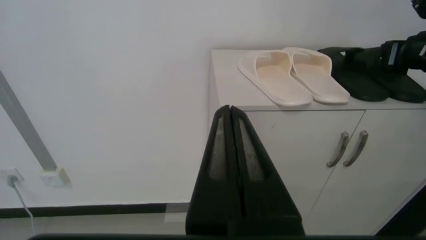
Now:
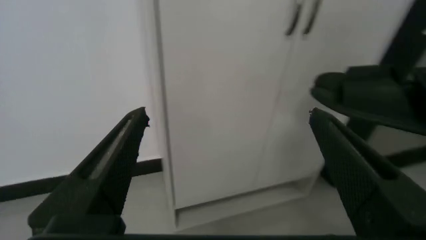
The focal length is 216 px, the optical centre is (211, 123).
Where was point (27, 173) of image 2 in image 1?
[104, 196]
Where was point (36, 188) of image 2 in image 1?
[107, 207]
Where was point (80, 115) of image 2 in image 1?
[149, 165]
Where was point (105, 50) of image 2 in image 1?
[177, 126]
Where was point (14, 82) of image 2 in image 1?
[111, 141]
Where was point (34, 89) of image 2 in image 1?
[122, 146]
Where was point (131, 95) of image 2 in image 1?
[190, 156]
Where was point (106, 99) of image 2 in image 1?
[171, 157]
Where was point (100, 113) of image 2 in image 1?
[164, 165]
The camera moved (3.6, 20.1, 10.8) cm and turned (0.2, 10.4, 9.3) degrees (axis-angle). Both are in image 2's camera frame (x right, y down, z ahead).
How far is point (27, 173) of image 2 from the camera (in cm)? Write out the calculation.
In image 1: (104, 196)
Lens distortion: small
With the camera's turn undone = (104, 196) rotated by (-0.2, -10.4, -9.3) degrees = (65, 227)
Shift in y = 227 - 173 = 54 px
Pixels from centre = 227 - 123 = 104 px
Depth = (focal length * move down - pixels from centre * move ahead) / shift = (216 * 20.1 - 104 * 10.8) / 54 = (4341.6 - 1123.2) / 54 = 3218.4 / 54 = 59.6 cm
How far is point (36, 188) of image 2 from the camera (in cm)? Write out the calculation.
In image 1: (107, 207)
Lens distortion: small
With the camera's turn undone = (107, 207) rotated by (-0.2, -10.4, -9.3) degrees = (71, 238)
Shift in y = 238 - 188 = 50 px
Pixels from centre = 238 - 123 = 115 px
Depth = (focal length * move down - pixels from centre * move ahead) / shift = (216 * 20.1 - 115 * 10.8) / 50 = (4341.6 - 1242) / 50 = 3099.6 / 50 = 62.0 cm
